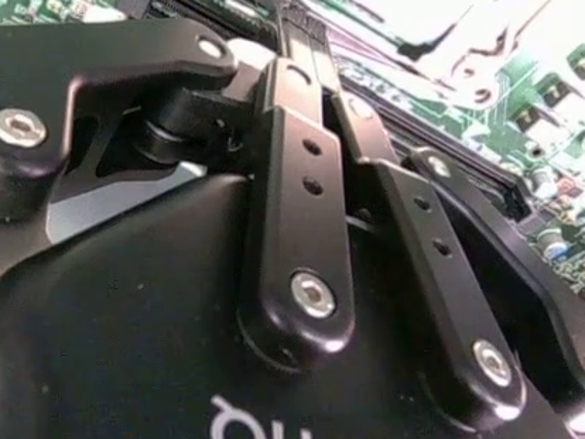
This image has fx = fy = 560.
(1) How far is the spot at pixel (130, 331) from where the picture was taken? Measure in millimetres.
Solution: 67 millimetres
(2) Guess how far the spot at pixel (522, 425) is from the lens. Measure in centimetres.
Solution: 9 centimetres
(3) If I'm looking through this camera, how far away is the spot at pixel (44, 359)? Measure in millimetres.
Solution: 59 millimetres
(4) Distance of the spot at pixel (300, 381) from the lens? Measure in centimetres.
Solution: 7 centimetres
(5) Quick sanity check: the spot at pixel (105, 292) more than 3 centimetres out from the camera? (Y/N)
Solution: Y
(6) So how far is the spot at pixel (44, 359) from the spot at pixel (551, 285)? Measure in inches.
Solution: 4 inches
